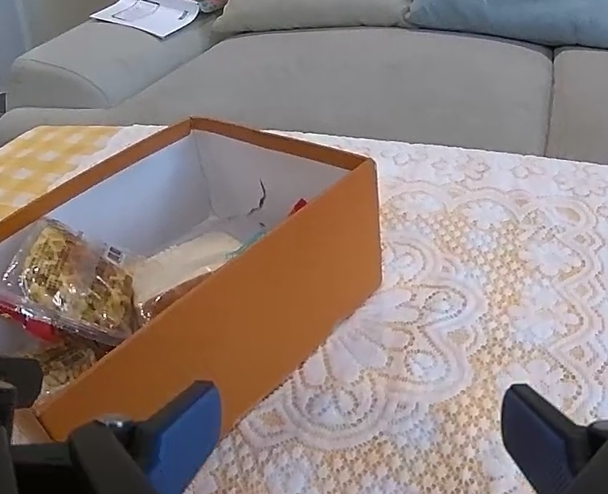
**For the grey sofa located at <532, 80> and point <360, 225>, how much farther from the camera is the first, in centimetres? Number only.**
42.1

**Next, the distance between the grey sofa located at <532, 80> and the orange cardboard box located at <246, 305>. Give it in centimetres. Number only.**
69.7

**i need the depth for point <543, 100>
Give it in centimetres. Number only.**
81.4

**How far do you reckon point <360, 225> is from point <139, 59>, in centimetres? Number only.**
82.9

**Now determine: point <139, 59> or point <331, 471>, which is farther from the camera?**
point <139, 59>

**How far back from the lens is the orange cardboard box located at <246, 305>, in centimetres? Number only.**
35.9

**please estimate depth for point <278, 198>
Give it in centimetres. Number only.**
51.9

